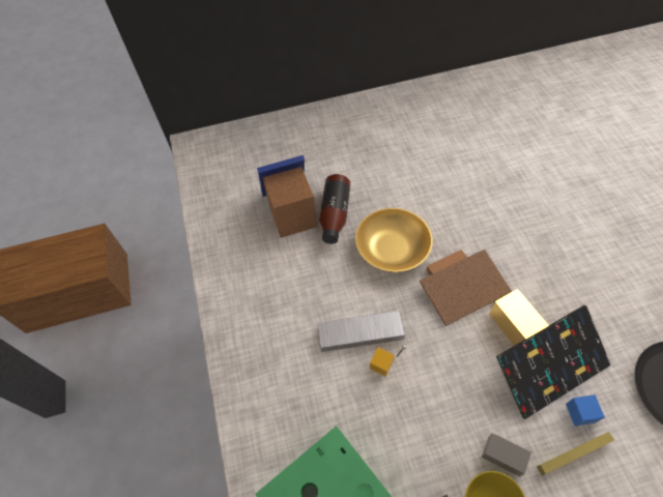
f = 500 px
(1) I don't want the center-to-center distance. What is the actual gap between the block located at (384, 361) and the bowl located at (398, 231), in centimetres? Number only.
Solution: 14
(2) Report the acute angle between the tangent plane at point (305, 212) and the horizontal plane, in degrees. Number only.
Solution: 90
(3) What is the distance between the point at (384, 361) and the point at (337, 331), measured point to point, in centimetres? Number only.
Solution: 9
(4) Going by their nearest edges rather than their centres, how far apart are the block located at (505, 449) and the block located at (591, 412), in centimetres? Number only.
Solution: 9
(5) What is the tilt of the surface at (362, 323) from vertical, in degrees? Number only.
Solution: 90
